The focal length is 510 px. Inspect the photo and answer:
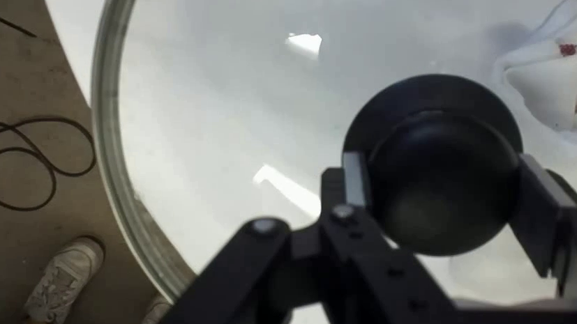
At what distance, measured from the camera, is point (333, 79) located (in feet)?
0.921

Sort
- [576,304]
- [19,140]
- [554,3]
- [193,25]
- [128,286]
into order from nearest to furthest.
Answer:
[576,304] < [554,3] < [193,25] < [19,140] < [128,286]

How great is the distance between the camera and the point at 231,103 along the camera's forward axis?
0.969 ft

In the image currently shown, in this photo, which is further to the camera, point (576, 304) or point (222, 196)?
point (222, 196)

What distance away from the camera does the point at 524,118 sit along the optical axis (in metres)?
0.239

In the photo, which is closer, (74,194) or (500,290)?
(500,290)

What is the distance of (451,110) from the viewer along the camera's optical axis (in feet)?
0.498

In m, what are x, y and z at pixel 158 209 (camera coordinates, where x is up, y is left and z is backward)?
(-0.029, 0.079, -0.326)

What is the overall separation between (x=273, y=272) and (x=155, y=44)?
0.690ft

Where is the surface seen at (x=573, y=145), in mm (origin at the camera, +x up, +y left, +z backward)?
(8, -142, -242)

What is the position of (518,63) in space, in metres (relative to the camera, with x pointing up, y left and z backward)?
(0.046, -0.107, -0.228)

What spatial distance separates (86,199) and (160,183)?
1072mm

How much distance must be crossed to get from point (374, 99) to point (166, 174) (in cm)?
18.2

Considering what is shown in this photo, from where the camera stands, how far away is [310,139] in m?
0.297

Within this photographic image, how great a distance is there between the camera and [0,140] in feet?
4.204

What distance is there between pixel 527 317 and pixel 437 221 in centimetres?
6.2

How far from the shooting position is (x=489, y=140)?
0.477 feet

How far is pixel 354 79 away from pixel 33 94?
1.129m

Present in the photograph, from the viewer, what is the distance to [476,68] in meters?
0.265

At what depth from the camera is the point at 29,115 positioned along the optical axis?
1.243 m

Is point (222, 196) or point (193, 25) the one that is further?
point (222, 196)

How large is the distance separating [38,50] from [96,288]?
24.55 inches

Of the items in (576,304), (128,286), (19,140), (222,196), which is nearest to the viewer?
(576,304)
